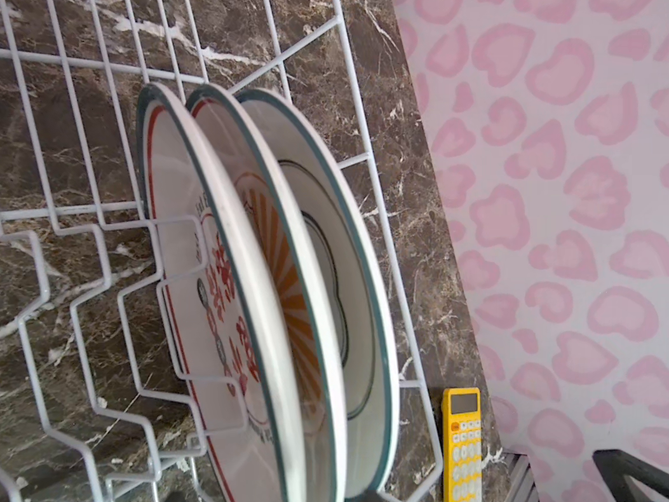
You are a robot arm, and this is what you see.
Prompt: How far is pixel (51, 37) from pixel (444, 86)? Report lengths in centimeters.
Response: 55.6 cm.

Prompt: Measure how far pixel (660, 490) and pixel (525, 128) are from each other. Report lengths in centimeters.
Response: 48.9 cm.

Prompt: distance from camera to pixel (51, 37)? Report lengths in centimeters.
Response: 24.7 cm.

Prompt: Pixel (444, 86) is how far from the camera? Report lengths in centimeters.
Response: 68.0 cm.

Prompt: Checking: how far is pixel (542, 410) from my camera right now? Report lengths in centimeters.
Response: 69.8 cm.

